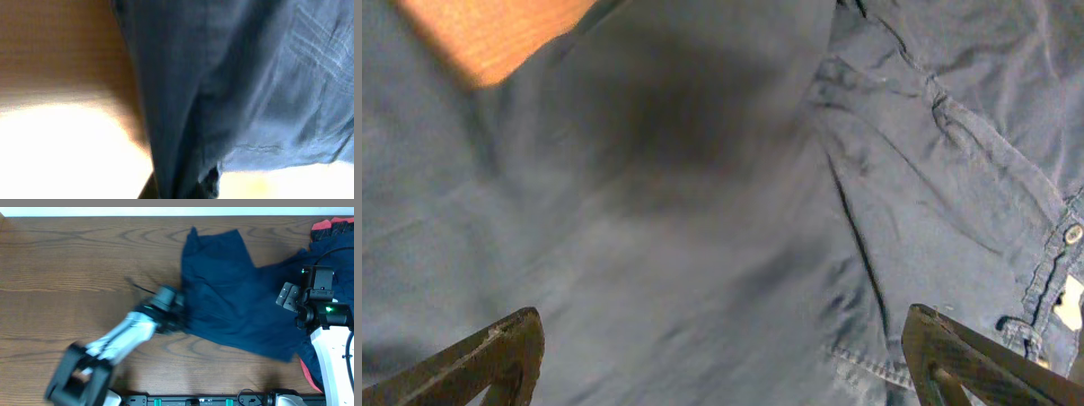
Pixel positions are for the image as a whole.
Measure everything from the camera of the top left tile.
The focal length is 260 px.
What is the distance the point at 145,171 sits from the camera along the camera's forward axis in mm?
147

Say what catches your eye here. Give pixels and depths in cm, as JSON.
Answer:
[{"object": "cloth", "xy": [249, 63], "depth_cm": 15.5}]

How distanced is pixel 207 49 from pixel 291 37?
6.9 cm

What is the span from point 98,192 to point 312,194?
0.239 m

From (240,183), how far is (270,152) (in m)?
0.035

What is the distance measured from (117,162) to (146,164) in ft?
0.061

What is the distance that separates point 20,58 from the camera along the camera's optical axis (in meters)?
0.096

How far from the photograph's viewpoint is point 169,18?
4.83 inches

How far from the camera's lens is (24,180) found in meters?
0.113

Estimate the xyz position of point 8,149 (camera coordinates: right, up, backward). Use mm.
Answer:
(-71, -21, -105)

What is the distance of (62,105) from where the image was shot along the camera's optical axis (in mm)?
111

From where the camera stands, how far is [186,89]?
13.7cm

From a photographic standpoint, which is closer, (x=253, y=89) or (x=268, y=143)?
(x=253, y=89)

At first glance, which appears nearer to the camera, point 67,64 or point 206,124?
point 67,64

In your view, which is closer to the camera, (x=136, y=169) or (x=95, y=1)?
(x=95, y=1)

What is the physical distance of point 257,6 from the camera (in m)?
0.147

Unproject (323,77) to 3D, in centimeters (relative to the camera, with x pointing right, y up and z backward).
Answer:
(11.6, 1.8, -20.3)

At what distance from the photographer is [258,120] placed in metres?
0.177
